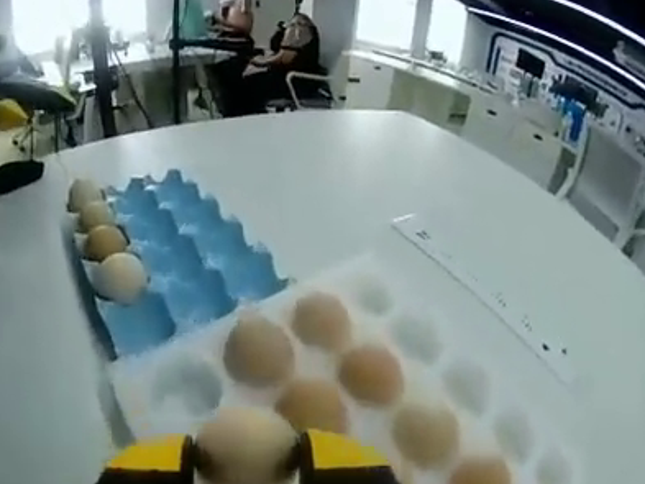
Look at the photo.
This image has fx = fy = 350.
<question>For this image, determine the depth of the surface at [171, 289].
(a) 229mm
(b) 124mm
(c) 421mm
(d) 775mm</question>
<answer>a</answer>
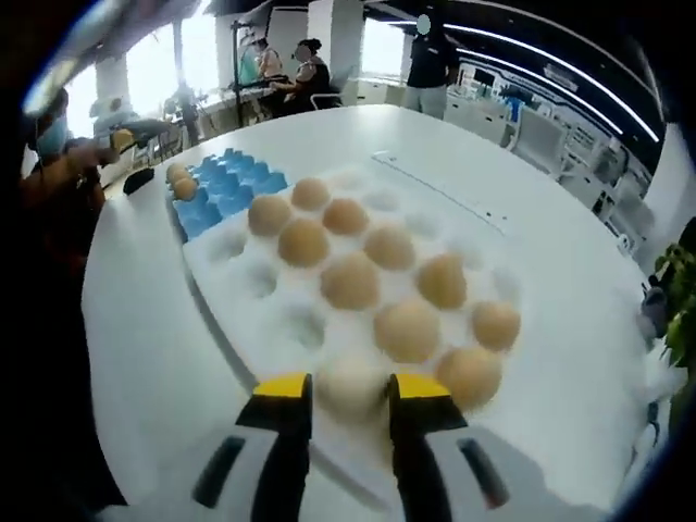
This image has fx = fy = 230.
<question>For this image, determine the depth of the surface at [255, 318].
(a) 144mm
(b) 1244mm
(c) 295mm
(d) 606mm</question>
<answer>a</answer>
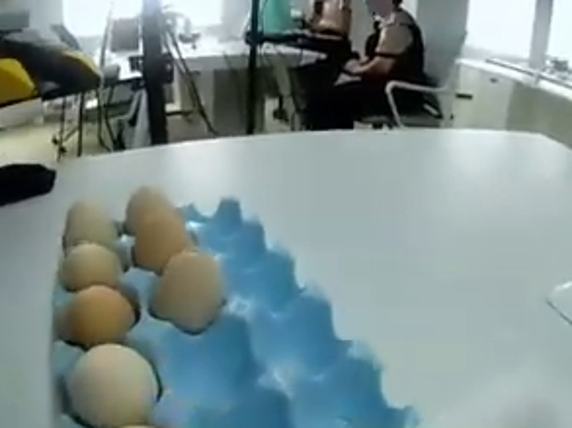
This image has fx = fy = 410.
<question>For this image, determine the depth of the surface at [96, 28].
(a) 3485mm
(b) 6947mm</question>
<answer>a</answer>
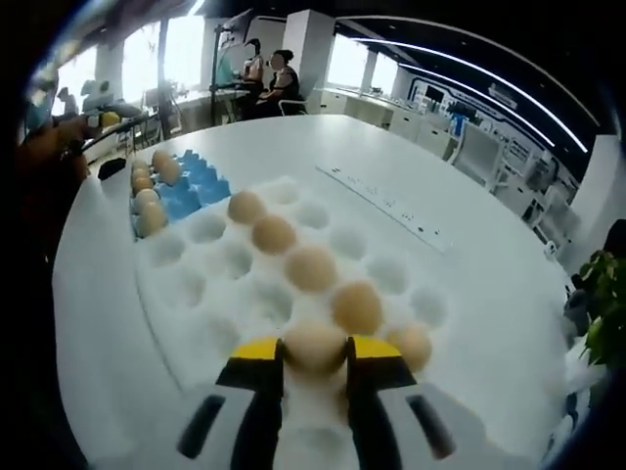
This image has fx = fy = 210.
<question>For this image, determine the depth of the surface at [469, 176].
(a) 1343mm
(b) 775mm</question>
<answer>a</answer>
